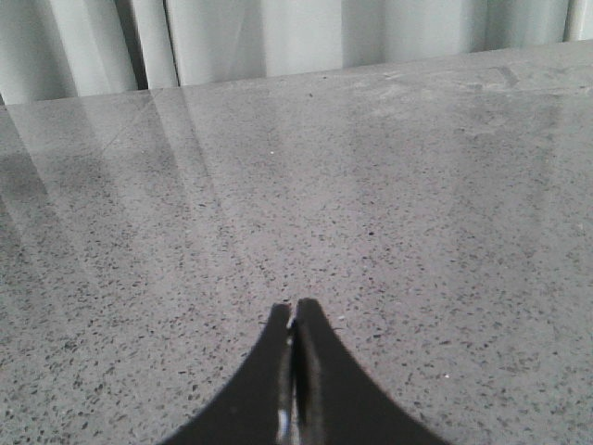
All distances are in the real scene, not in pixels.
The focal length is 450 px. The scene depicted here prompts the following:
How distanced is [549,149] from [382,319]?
8.74 inches

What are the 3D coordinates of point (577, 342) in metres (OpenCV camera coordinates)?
(0.117, 0.055, 0.193)

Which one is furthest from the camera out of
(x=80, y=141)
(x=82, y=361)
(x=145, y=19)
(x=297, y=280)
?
(x=145, y=19)

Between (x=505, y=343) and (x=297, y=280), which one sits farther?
(x=297, y=280)

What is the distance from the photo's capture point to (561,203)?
28.4 centimetres

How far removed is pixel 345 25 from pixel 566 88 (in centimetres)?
28.3

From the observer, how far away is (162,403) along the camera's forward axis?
0.192m

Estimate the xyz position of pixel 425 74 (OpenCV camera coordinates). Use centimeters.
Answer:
(15.5, -17.0, 56.3)

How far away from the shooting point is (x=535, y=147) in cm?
35.4

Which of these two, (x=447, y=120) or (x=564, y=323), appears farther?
(x=447, y=120)

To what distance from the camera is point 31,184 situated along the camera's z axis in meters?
0.418

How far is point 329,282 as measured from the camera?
24.6 cm

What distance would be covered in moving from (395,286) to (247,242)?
0.327 feet

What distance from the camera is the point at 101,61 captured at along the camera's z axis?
62.6cm

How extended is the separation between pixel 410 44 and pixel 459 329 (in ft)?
1.670

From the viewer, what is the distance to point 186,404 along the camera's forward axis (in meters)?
0.190

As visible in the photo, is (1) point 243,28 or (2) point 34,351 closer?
(2) point 34,351

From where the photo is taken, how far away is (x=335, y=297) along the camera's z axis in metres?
0.235

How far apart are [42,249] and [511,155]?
34.7 centimetres

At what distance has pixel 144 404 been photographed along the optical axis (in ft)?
0.632

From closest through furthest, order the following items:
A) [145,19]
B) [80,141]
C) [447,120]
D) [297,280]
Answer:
[297,280] < [447,120] < [80,141] < [145,19]

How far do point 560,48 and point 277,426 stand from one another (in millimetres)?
661

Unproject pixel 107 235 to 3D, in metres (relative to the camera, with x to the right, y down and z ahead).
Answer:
(-0.135, 0.016, 0.319)
